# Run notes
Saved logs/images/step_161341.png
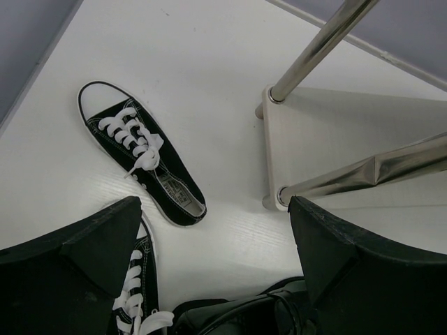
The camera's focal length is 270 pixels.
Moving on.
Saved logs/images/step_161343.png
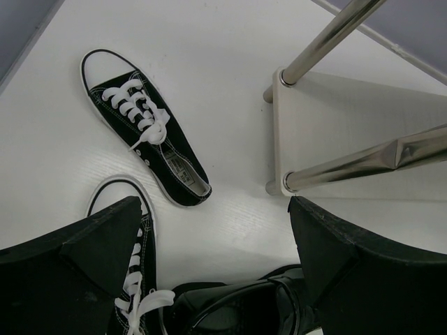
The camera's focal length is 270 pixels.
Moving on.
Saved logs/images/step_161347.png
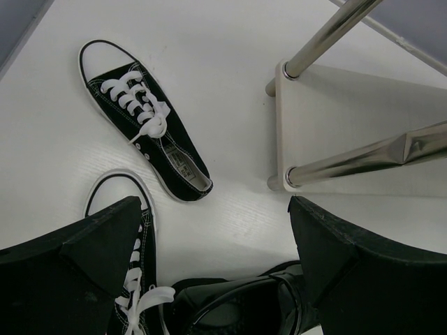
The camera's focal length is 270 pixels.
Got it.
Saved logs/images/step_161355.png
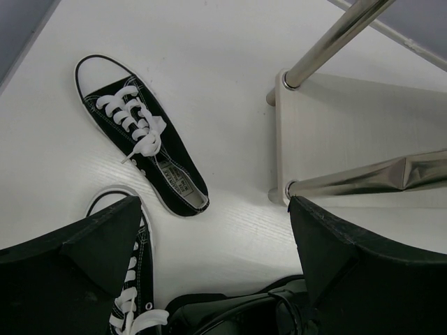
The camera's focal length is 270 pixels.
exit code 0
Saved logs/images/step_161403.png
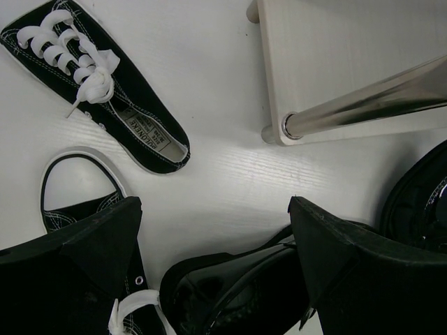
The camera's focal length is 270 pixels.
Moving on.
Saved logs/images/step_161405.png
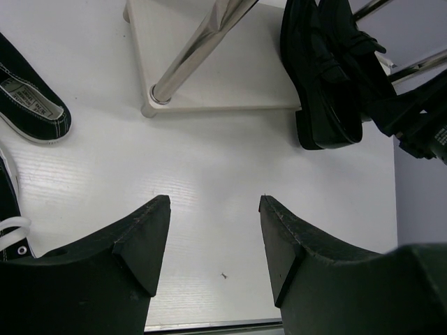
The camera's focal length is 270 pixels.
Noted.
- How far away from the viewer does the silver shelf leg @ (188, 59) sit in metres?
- 0.282m
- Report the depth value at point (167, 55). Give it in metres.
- 0.390m
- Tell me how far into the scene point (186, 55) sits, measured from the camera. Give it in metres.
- 0.280m
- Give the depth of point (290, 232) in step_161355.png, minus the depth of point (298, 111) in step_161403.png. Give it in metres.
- 0.125m
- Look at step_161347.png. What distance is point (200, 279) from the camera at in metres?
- 0.376m
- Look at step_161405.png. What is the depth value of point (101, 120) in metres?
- 0.392m
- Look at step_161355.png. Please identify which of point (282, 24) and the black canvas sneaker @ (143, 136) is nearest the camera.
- the black canvas sneaker @ (143, 136)
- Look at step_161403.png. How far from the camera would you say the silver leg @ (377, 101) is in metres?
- 0.180m
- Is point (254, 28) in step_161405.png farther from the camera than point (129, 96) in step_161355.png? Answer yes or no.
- yes
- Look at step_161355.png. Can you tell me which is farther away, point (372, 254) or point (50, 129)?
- point (50, 129)
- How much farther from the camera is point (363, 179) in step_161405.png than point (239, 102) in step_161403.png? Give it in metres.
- 0.336m
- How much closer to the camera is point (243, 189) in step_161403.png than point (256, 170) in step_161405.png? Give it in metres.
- 0.170m
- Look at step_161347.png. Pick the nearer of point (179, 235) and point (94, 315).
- point (94, 315)
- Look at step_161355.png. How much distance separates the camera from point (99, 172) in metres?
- 0.367m
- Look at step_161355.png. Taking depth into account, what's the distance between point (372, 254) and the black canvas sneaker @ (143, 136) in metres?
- 0.282m
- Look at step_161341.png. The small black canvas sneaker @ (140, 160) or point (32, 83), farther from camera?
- point (32, 83)
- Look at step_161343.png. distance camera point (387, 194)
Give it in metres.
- 0.433m
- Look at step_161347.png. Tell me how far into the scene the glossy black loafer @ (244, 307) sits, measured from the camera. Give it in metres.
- 0.359m
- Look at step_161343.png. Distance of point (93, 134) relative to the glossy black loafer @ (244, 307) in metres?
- 0.313m
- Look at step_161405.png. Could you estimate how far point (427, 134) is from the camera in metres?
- 0.332m
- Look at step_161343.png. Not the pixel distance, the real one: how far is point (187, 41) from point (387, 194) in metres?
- 0.406m
